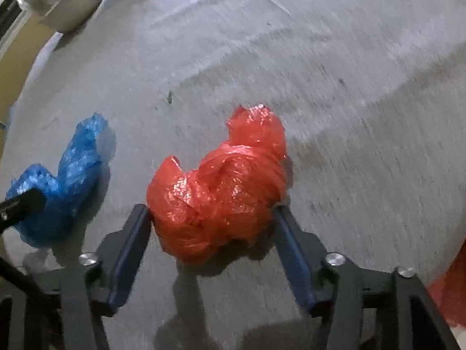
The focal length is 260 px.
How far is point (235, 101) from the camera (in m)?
0.179
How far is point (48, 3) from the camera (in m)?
0.404
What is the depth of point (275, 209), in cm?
11.0
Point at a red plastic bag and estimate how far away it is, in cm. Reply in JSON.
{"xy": [210, 205], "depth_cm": 11.0}
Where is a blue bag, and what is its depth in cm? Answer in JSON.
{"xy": [80, 162], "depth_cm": 19.6}
